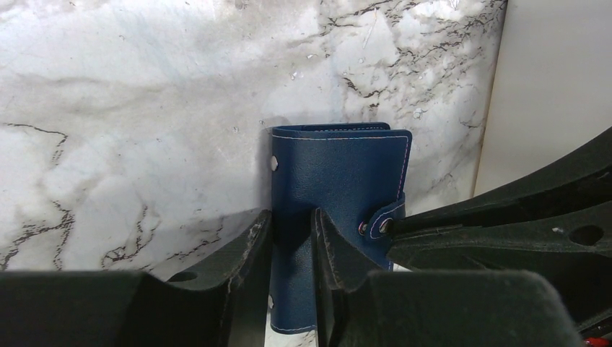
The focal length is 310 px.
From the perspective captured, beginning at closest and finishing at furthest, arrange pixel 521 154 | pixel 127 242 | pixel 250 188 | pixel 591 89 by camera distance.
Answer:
pixel 127 242
pixel 250 188
pixel 591 89
pixel 521 154

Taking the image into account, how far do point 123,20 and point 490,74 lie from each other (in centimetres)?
23.2

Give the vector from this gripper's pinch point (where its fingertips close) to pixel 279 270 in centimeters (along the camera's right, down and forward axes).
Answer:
(-0.7, 2.6, 0.2)

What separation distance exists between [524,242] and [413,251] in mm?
47

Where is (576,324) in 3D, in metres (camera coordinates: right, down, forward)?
(0.107, 0.059, 0.124)

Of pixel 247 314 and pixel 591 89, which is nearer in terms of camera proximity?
pixel 247 314

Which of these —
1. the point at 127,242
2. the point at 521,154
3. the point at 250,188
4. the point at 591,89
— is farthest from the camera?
the point at 521,154

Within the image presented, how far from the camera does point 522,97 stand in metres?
0.21

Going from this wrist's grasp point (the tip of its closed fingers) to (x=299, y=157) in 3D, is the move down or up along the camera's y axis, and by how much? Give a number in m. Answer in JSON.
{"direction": "up", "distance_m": 0.027}

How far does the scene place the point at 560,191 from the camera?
0.13 m

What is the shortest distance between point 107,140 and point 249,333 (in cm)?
8.0

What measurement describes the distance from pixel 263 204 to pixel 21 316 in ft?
0.39

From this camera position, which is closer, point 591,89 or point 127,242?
point 127,242

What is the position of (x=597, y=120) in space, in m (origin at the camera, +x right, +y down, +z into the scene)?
(0.167, -0.033, 0.179)

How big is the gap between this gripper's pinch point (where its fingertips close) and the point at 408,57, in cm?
11.1

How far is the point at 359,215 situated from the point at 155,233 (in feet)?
0.31

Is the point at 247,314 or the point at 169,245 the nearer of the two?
the point at 247,314

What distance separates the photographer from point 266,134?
140 millimetres

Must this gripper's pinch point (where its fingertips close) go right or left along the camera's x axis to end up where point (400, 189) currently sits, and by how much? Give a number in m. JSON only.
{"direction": "right", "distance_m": 0.057}

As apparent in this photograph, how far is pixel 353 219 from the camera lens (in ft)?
0.53

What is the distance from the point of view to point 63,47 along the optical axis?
0.09 meters

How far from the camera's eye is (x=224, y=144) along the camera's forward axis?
0.13 meters

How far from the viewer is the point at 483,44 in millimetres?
213

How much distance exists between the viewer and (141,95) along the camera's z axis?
10.9cm

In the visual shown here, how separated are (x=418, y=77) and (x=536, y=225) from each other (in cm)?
10.3

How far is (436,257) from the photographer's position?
0.486 feet

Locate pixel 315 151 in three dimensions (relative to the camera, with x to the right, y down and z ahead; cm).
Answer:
(0.3, -1.1, 13.9)
